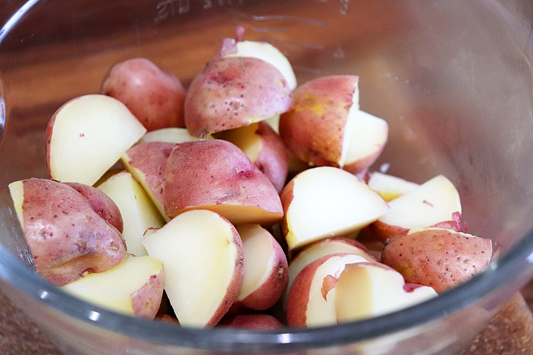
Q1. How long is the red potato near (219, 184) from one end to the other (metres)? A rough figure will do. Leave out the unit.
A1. 0.05

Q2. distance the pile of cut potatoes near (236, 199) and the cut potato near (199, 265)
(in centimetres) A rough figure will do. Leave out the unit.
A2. 3

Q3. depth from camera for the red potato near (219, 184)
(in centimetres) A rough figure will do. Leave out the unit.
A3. 26

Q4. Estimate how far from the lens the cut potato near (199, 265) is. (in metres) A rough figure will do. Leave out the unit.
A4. 0.25

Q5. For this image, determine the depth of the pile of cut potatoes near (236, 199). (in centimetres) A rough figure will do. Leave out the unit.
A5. 26

